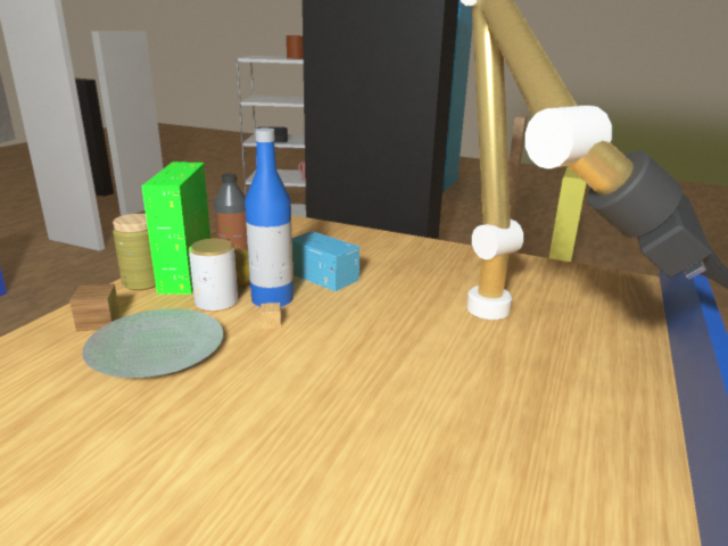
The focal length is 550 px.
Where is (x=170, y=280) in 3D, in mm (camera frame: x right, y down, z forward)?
(-350, 13, 996)

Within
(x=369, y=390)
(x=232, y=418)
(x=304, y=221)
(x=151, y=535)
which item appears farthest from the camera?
(x=304, y=221)

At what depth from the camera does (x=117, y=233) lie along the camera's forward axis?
3.194 feet

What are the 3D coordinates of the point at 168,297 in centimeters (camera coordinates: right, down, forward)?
(-35.2, 4.4, 99.6)

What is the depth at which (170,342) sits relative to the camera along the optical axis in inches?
33.39

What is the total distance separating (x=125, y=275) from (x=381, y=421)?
0.576m

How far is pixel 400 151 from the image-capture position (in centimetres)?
224.9

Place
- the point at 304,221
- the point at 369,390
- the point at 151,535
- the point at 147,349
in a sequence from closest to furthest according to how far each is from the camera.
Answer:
the point at 151,535 < the point at 369,390 < the point at 147,349 < the point at 304,221

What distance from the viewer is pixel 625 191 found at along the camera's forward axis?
549 millimetres

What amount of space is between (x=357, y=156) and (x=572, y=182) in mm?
878

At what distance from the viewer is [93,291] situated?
2.911 feet

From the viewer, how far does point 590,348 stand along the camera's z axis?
2.864 feet

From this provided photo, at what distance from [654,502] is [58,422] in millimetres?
696

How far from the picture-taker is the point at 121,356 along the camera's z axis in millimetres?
810

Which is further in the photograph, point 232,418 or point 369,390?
point 369,390

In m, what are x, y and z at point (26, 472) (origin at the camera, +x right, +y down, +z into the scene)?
(-0.370, 0.219, 0.605)

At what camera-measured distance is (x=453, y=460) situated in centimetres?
64.0

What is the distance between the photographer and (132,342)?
33.28 inches

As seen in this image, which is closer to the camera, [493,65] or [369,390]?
[369,390]

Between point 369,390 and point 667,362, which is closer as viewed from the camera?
point 369,390

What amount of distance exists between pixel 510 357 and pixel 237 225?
0.601 meters

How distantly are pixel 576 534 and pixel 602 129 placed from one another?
40.4cm

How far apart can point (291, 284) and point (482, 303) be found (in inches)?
13.19
